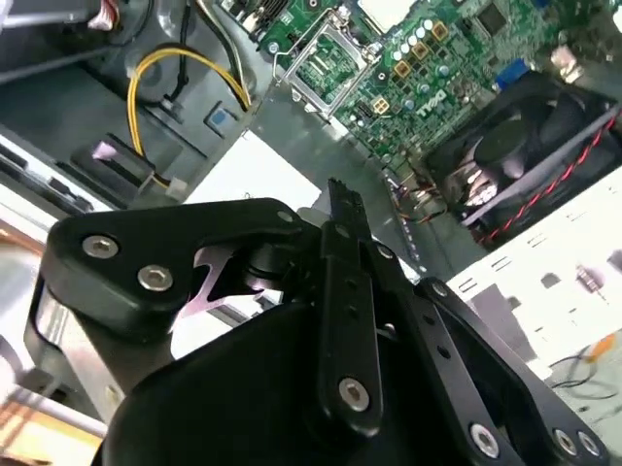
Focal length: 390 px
The bare green contact field @ (326,68) lies at roughly 0.304 metres from the camera.
Measured in 3D, the distance from the surface at (65,187) to the bare green contact field @ (326,68) is 0.205 metres.
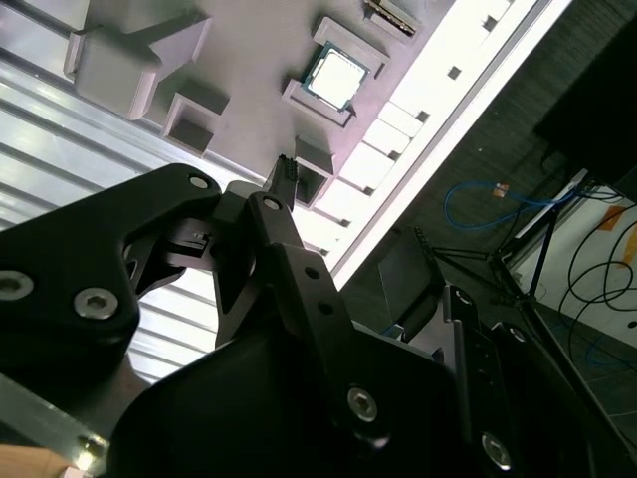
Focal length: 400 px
The cpu @ (333,79) lies at roughly 0.289 metres from the camera.
Measured in 3D, the distance from the surface at (440,244) to the surface at (30,272) is 1.501 metres.
